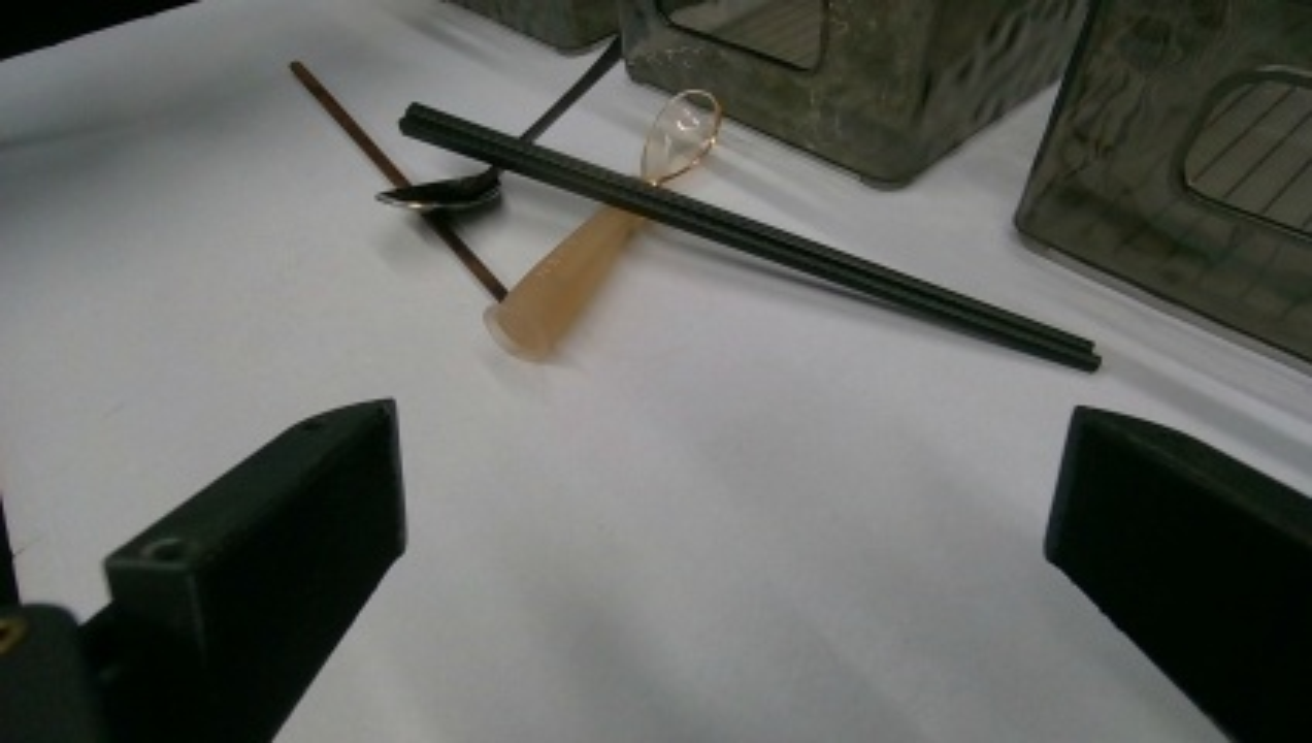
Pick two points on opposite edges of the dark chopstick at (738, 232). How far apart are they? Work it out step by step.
Actual size ≈ 23.3 cm
Opposite edges: (406, 116), (1100, 360)
Size in pixels = sqrt((1100 - 406)^2 + (360 - 116)^2) = 736 px
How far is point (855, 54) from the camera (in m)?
0.208
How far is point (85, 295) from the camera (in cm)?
24.4
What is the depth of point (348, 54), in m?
0.365
